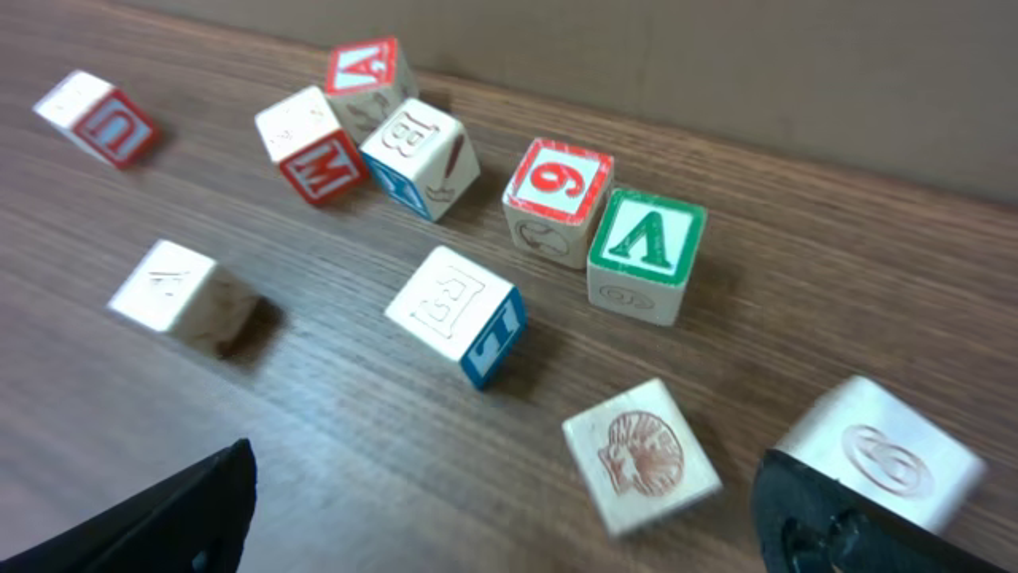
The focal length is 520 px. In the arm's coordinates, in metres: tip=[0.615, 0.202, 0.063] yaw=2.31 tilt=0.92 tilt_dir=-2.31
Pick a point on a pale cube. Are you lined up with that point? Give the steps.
Pale cube: at (182, 295)
Spot straight below the gripper: (535, 509)
Offset right in the image ≈ -0.122 m
Offset up in the image ≈ 0.068 m
Image right, in the arm's axes = (cos(yaw), sin(yaw)) = (cos(2.31), sin(2.31)) = (-0.674, 0.739)
Image up, in the arm's axes = (-sin(yaw), cos(yaw)) = (-0.739, -0.674)
Move = offset right × image right + offset up × image up = -0.122 × (-0.674, 0.739) + 0.068 × (-0.739, -0.674) = (0.032, -0.136) m
New position = tip + move = (0.615, 0.202) + (0.032, -0.136) = (0.647, 0.066) m
Length of the move = √(0.032² + (-0.136)²) = 0.140 m
Lined up (within 0.02 m)? 0.140 ≥ 0.02, so no
